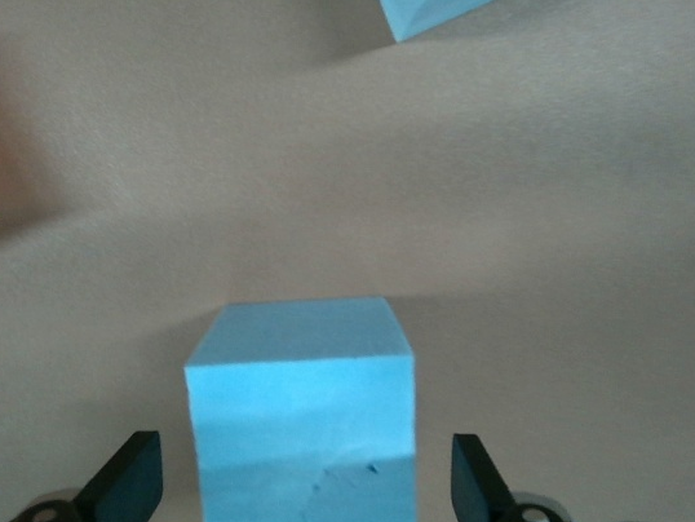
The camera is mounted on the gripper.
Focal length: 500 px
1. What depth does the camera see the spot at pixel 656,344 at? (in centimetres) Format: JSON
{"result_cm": 19.6}
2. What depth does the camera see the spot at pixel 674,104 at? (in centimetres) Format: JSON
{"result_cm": 17.9}
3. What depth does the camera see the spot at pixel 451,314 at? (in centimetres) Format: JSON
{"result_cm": 18.9}
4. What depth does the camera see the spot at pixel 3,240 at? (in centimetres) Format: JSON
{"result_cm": 17.3}
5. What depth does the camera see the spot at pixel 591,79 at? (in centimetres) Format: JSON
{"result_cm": 17.6}
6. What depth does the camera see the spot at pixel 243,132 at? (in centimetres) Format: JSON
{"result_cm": 17.2}
